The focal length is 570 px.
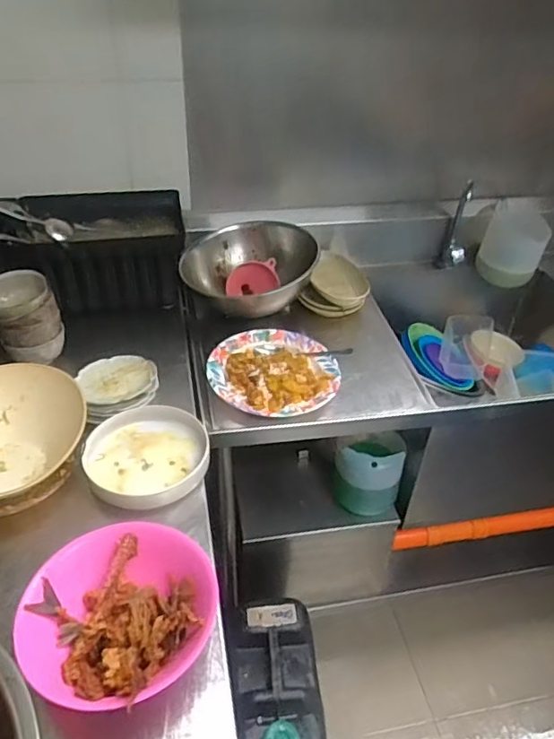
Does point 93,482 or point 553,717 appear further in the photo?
point 553,717

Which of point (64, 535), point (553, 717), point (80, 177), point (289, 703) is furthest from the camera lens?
point (553, 717)

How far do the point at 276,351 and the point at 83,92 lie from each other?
25.31 inches

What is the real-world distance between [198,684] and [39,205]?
3.332 ft

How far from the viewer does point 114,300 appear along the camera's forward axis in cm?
118.5

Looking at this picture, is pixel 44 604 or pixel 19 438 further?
pixel 19 438

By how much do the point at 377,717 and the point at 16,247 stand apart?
1335mm

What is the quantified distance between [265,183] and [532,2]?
0.78m

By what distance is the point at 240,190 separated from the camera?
1515mm

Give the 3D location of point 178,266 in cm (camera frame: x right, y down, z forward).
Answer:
(-20.9, -21.9, 120.9)

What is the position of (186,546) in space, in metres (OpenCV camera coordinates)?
(-0.112, 0.217, 0.695)

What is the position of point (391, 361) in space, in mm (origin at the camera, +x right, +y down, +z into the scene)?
(233, -16, 1156)

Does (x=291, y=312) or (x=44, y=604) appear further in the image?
(x=291, y=312)

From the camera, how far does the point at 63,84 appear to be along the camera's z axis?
1.12 meters

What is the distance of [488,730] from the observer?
1.35 m

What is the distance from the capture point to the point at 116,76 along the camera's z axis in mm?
1118

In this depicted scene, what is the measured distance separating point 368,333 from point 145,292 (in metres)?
0.48

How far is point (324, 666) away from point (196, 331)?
898mm

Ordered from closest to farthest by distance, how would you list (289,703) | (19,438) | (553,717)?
1. (19,438)
2. (289,703)
3. (553,717)

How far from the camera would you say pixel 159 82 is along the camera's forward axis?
113.1 centimetres

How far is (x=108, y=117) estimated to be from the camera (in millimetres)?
1159

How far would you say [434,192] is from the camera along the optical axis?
4.806ft

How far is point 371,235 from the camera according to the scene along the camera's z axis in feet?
5.01
